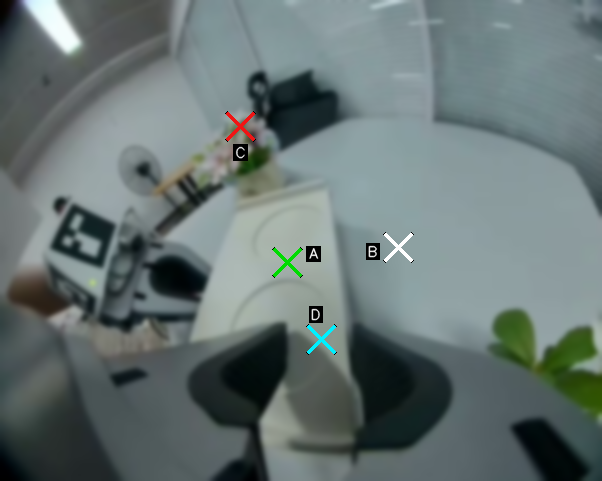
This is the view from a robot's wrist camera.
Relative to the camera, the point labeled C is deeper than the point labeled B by 7cm.
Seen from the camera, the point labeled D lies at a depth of 10cm.
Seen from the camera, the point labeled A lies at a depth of 15cm.
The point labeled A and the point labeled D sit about 7cm from each other.
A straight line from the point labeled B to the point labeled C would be 33cm long.
